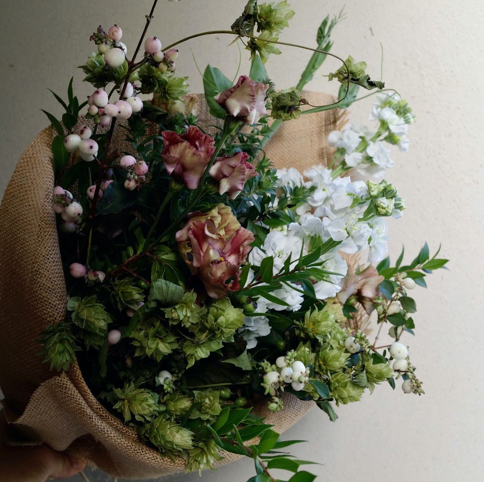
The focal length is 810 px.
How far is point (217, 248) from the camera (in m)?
0.586
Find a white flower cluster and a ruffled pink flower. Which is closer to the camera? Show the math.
White flower cluster: pixel (374, 143), depth ~ 78.2 cm
Ruffled pink flower: pixel (215, 248), depth ~ 58.4 cm
Comparison: 58.4 < 78.2
Answer: ruffled pink flower
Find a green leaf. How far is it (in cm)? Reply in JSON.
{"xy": [214, 88], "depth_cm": 73.5}
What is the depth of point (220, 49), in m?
0.926
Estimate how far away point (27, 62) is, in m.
0.902
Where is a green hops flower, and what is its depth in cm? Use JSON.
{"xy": [355, 75], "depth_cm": 58.5}
